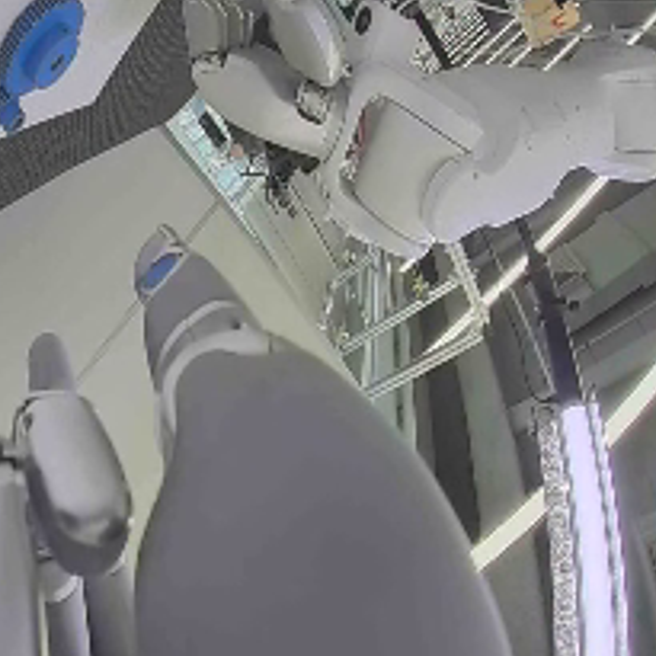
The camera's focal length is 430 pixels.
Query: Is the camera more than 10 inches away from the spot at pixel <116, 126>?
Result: yes
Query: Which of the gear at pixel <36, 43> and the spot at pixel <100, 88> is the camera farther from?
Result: spot at pixel <100, 88>
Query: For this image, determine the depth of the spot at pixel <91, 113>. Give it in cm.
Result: 40.4
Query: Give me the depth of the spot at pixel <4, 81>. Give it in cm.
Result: 19.0
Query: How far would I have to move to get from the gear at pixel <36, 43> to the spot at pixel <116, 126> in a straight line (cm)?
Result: 35.7
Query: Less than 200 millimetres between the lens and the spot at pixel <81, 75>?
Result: no
